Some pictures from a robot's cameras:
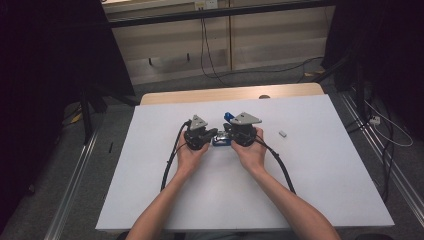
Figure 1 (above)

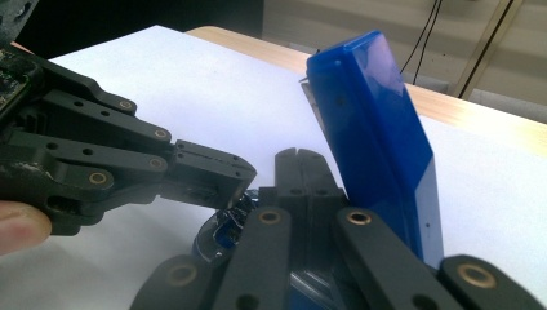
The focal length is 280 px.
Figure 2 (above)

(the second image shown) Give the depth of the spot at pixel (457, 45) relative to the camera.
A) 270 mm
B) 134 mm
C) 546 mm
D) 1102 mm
D
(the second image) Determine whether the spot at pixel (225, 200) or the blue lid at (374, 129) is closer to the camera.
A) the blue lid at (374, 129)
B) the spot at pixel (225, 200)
A
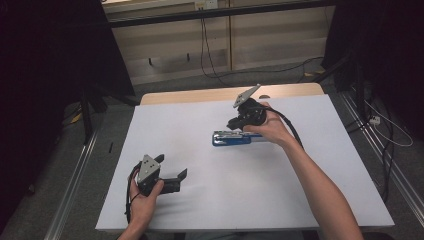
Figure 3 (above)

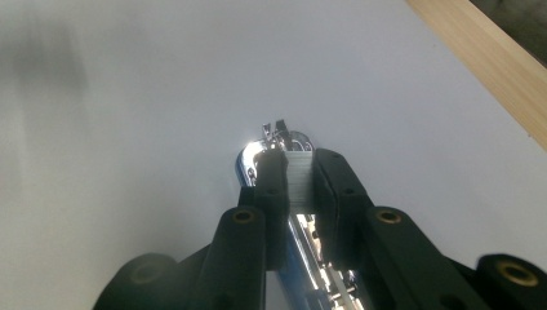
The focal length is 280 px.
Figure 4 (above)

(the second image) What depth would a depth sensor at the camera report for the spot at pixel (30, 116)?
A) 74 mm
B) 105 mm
B
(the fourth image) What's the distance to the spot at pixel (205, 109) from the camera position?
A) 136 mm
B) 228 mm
B
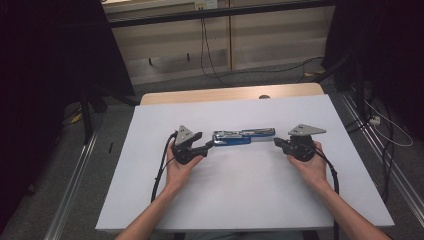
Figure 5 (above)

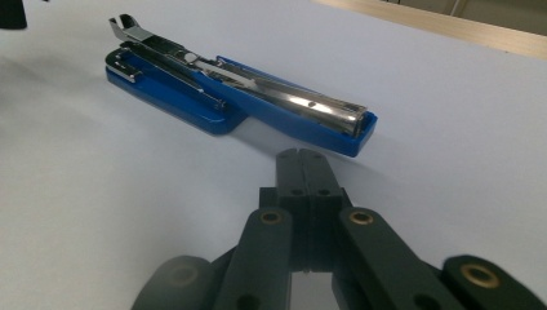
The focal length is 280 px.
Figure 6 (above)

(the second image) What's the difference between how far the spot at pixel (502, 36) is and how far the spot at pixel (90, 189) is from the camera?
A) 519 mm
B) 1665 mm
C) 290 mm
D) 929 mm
D
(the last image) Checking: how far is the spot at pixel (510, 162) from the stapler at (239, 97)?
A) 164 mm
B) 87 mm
A
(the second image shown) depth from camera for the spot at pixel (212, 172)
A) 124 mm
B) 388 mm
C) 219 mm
A
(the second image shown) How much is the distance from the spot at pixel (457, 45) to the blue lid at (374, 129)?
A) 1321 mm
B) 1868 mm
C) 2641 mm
A
